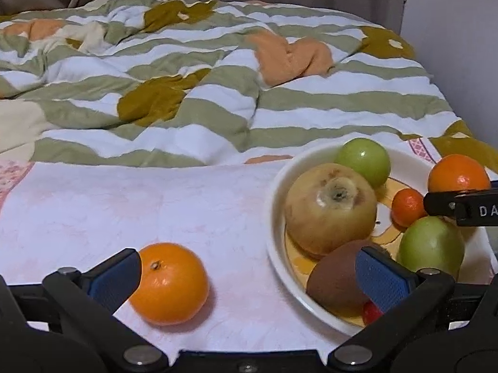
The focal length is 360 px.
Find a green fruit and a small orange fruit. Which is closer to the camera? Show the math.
Green fruit: pixel (362, 156), depth ≈ 29.7 cm
Small orange fruit: pixel (171, 294), depth ≈ 21.5 cm
Compare the depths: 21.5 < 29.7
Answer: small orange fruit
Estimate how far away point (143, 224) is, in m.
0.296
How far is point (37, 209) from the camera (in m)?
0.297
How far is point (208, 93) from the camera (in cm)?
67.6
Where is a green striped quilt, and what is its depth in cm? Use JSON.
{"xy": [131, 78], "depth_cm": 76.0}
